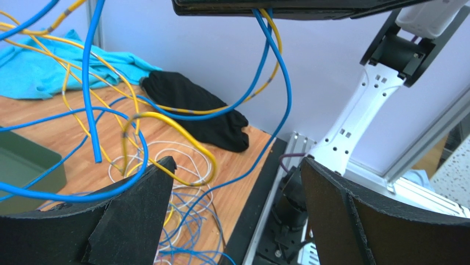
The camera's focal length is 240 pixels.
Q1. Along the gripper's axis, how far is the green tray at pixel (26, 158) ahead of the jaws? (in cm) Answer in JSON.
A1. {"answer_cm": 14.0}

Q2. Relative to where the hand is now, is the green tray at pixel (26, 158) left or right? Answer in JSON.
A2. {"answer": "left"}

